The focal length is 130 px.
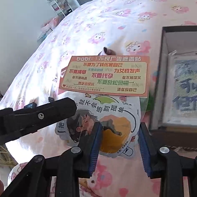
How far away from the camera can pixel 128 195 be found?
0.183 metres

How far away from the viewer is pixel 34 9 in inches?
68.07

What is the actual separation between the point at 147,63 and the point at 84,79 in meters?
0.078

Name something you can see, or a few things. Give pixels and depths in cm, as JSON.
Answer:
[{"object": "orange card", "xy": [106, 75], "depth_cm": 14.8}]

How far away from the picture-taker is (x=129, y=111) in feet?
0.411

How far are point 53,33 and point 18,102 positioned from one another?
2.160ft

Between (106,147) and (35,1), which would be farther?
(35,1)

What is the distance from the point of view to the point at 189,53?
23.1 cm

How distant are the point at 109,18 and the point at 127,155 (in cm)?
64.2

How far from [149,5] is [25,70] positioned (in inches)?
32.63

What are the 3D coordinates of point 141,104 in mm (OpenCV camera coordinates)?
(44, 7, 126)

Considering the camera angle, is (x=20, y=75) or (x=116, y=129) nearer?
(x=116, y=129)

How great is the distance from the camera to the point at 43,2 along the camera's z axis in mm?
1791

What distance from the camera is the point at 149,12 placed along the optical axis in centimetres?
44.0

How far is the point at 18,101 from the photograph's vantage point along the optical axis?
1.772ft

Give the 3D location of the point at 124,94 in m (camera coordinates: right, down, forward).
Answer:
(0.027, -0.004, 0.133)

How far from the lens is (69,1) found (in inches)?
85.04

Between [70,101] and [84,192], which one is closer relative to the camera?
[70,101]
